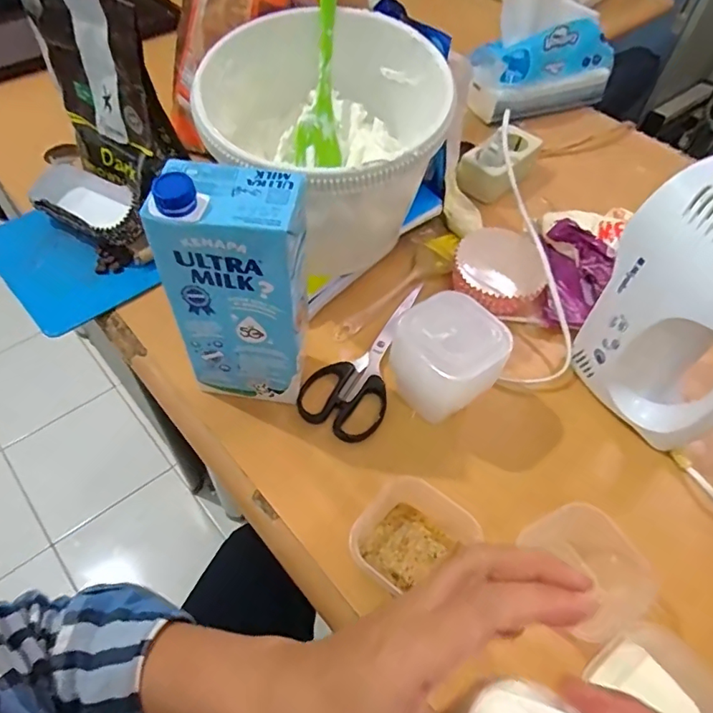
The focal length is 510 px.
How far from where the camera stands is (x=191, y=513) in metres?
1.145

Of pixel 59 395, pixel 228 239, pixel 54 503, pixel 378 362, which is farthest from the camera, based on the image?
pixel 59 395

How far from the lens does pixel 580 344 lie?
1.578ft

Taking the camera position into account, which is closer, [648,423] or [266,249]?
[266,249]

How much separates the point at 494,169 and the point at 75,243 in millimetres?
515

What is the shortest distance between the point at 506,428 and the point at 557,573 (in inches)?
10.17

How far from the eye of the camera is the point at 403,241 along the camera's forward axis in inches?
23.35

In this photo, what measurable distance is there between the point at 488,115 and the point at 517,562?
2.238 feet

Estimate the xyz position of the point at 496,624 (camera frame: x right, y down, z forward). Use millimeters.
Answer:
(50, 96, 181)

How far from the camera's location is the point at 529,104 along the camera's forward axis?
29.66 inches

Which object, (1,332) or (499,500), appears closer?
(499,500)

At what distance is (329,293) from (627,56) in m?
1.658

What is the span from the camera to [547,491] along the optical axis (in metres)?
0.430

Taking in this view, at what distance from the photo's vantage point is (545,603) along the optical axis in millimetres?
185

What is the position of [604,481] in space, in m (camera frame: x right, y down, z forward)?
(0.207, 0.105, 0.435)

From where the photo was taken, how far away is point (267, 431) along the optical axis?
0.445 metres

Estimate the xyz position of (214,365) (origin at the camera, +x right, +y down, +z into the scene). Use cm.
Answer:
(-12.0, 0.8, 42.1)

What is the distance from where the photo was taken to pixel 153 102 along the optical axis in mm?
479

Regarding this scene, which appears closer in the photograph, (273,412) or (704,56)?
(273,412)

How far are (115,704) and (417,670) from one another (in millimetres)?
169

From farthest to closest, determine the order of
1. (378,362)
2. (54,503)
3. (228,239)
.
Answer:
(54,503) > (378,362) > (228,239)

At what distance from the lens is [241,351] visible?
1.315 ft

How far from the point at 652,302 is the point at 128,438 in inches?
49.82
